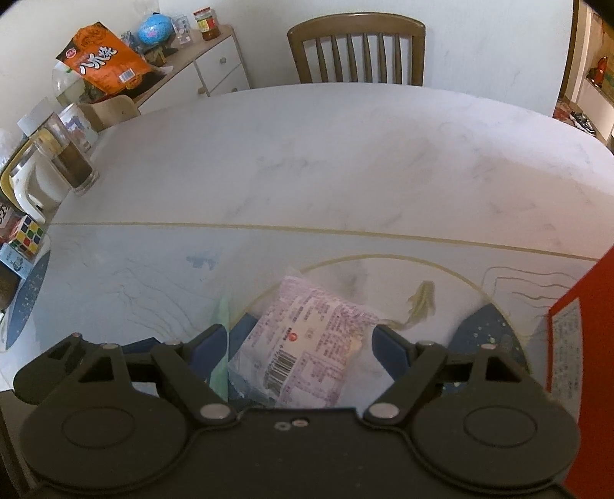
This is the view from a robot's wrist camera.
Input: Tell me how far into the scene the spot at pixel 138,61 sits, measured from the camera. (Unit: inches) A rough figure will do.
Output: Around 18 inches.
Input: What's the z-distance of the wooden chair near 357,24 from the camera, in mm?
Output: Somewhere near 672 millimetres.
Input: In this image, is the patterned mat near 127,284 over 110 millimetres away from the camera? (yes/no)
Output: Yes.
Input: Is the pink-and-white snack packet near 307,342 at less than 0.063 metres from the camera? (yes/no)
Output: No.
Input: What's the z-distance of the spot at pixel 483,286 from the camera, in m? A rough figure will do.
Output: Roughly 0.19 metres from the viewpoint.
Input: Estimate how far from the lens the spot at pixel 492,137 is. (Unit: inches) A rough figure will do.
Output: 11 inches.
